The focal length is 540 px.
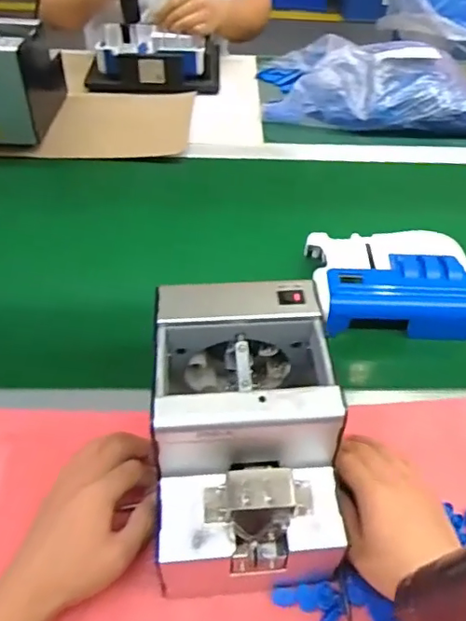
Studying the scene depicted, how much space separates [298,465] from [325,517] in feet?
0.122

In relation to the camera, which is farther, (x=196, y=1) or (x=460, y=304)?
(x=196, y=1)

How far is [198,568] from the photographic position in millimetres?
407

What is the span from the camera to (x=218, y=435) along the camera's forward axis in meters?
0.349

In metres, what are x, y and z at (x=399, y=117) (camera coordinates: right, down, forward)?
(0.266, -0.308, 0.822)

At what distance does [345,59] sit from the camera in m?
0.857

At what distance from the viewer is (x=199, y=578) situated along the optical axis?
40.6 centimetres

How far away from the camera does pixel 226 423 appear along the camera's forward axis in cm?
34.6

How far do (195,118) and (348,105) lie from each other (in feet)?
0.814

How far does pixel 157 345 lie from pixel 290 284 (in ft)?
0.379

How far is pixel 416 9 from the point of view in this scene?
122.6 cm

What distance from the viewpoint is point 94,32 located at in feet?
3.876

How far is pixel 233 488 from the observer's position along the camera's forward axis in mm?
362

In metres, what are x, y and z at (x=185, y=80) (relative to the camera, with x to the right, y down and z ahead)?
(-0.082, -0.395, 0.895)

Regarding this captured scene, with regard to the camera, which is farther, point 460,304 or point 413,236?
point 413,236

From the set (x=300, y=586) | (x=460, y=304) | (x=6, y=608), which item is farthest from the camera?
(x=460, y=304)

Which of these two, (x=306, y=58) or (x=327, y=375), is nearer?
(x=327, y=375)

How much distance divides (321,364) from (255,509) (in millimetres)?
104

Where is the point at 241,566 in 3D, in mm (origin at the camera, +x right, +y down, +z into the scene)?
(7, 166, 369)

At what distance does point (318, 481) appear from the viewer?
38.5 centimetres

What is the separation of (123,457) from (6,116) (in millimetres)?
549

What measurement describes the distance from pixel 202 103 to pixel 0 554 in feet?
2.354

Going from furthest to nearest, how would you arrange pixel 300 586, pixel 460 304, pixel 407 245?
pixel 407 245, pixel 460 304, pixel 300 586
